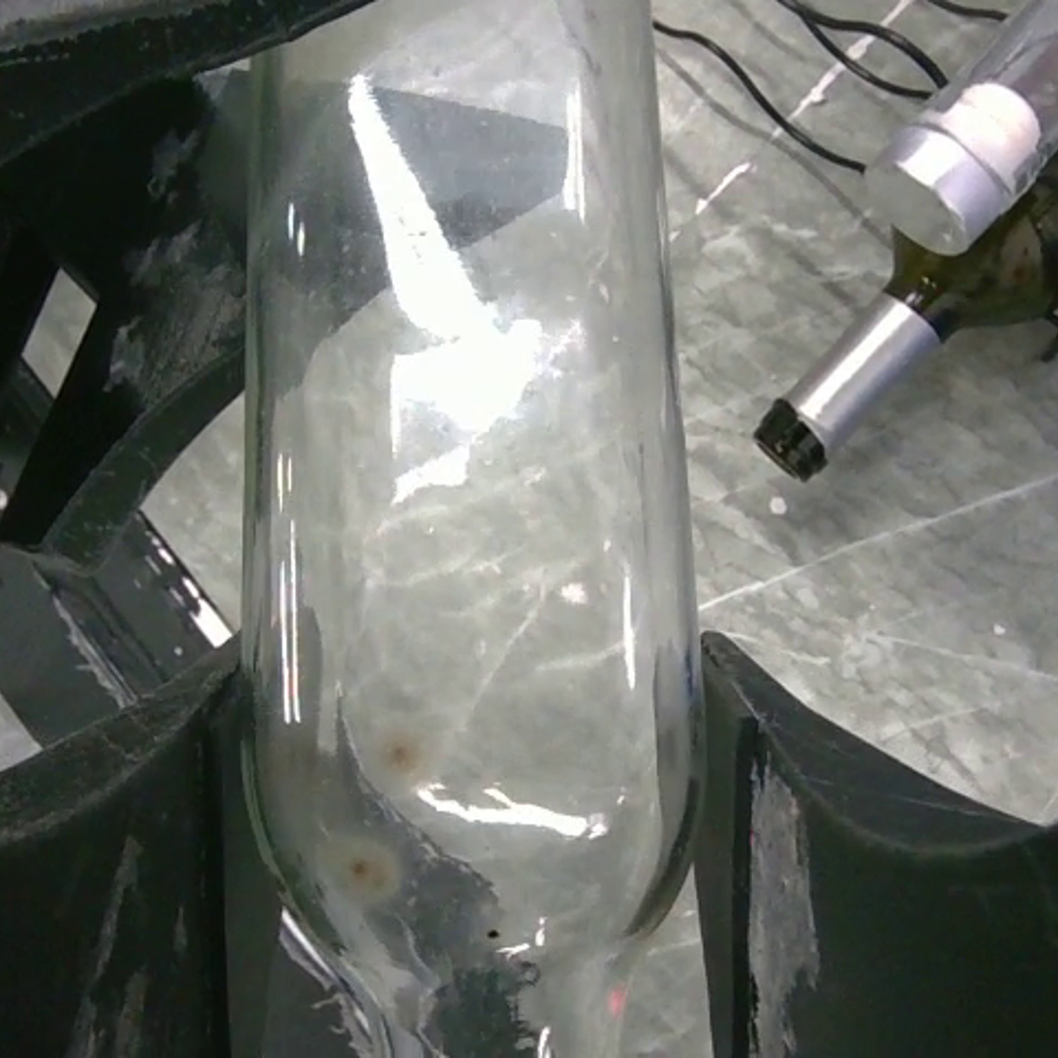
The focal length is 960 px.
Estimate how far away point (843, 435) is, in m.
0.341
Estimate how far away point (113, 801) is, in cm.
7.7
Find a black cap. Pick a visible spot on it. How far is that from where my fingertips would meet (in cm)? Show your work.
Where the fingertips would meet: pixel (504, 645), depth ≈ 14.9 cm
Black cap: pixel (787, 439), depth ≈ 34.4 cm
Ahead = object depth - fingertip depth = 34.4 - 14.9 = 19.5 cm
Right of the fingertips ≈ 9.4 cm
Down from the fingertips ≈ -4.9 cm
Straight-line distance = √(ahead² + right² + down²) = √(19.5² + 9.4² + (-4.9)²) = 22.2 cm
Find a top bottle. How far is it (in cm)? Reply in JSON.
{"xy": [962, 159], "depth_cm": 22.8}
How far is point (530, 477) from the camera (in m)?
0.112
